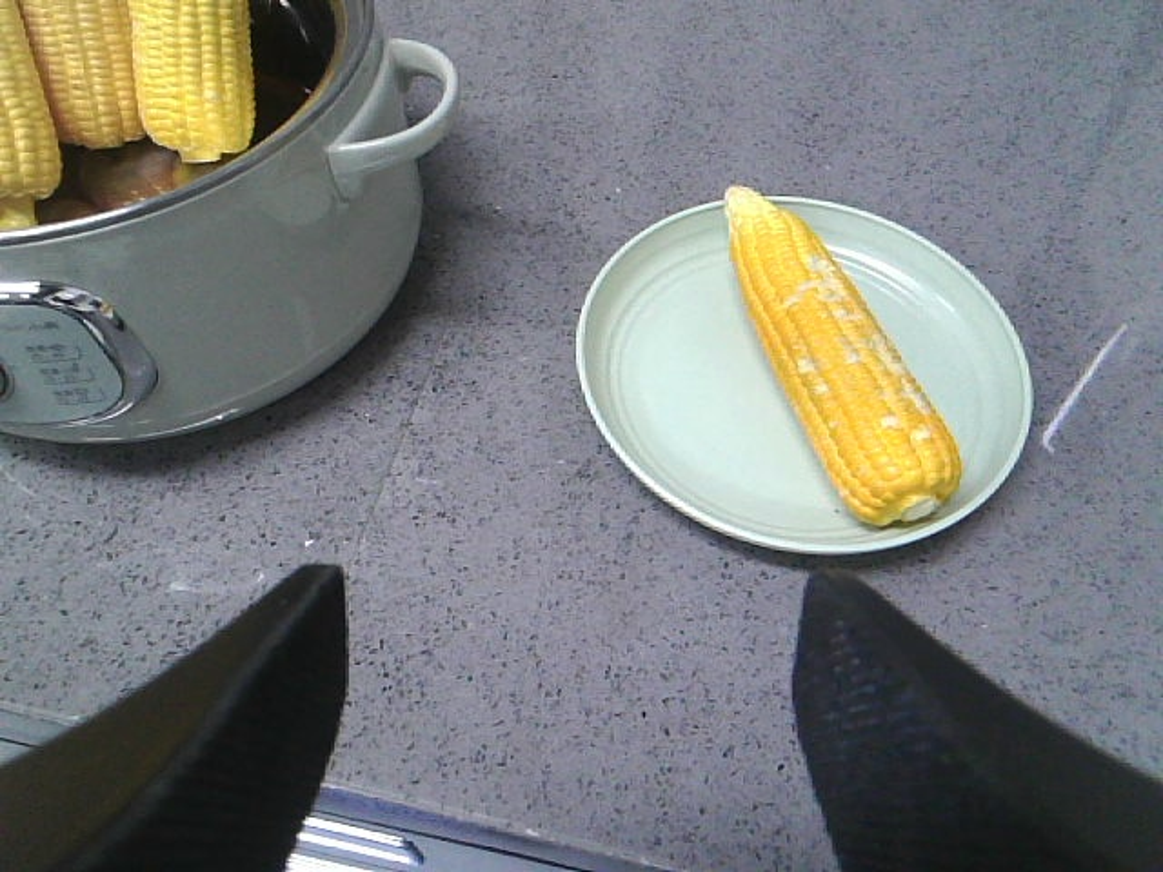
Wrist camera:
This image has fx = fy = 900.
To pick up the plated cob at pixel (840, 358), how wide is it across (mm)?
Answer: 47mm
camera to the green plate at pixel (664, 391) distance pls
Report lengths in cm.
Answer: 40.7cm
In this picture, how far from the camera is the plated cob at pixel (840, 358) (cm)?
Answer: 36.4cm
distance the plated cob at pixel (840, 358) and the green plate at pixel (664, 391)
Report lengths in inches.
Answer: 3.2in
